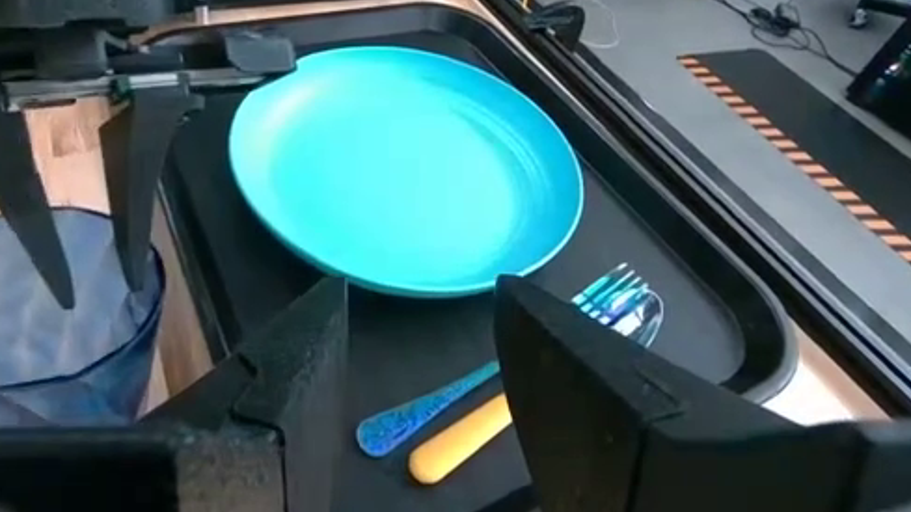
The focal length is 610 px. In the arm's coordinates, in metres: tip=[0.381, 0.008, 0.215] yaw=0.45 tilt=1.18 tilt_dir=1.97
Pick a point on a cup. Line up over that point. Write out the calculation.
Cup: at (8, 334)
Spot straight below the gripper: below the picture
Error right in the picture ~ -0.140 m
Error up in the picture ~ 0.069 m
Picture right, in the arm's axes = (cos(yaw), sin(yaw)) = (cos(0.45), sin(0.45)) = (0.900, 0.435)
Picture up, in the arm's axes = (-sin(yaw), cos(yaw)) = (-0.435, 0.900)
Move = error right * picture right + error up * picture up = -0.140 * (0.900, 0.435) + 0.069 * (-0.435, 0.900) = (-0.156, 0.001) m
New position = tip + move = (0.381, 0.008) + (-0.156, 0.001) = (0.225, 0.009) m
Distance to move = sqrt((-0.156)**2 + 0.001**2) = 0.156 m
Lined up to begin with (within 0.02 m)? 0.156 >= 0.02, so no
